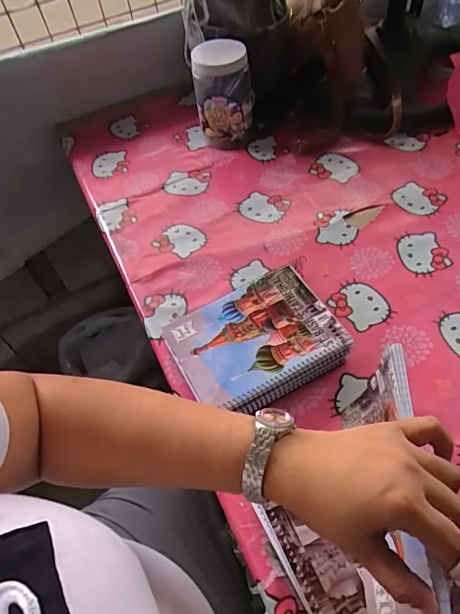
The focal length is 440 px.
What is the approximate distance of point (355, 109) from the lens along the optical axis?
84.3 cm

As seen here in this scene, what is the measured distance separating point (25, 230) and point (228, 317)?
687mm

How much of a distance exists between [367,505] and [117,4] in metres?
1.014

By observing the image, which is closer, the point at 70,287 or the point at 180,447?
the point at 180,447

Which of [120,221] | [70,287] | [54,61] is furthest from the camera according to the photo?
[70,287]

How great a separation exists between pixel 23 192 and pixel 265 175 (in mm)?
589

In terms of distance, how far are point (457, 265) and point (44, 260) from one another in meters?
0.917

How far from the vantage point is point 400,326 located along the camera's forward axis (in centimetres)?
59.5

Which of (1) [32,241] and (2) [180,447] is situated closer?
(2) [180,447]

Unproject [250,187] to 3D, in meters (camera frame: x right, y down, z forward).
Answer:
(0.039, -0.213, 0.797)

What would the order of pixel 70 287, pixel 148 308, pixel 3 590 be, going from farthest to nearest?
pixel 70 287 → pixel 148 308 → pixel 3 590

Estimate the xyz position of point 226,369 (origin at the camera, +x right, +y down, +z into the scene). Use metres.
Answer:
(-0.004, 0.077, 0.533)

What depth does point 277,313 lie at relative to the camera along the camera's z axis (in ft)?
1.892

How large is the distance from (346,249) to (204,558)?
480mm

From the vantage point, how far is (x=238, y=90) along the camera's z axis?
0.815 meters

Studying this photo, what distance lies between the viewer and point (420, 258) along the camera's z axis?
2.161 ft

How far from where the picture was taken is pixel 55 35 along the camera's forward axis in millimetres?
881

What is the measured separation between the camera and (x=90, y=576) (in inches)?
8.89

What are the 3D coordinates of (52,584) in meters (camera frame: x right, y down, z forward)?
(-0.086, 0.135, 0.209)

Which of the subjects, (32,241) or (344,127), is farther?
(32,241)

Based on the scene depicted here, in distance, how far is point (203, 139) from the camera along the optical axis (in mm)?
886

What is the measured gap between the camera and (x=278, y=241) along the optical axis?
2.361 feet

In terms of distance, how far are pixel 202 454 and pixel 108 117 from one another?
2.759ft
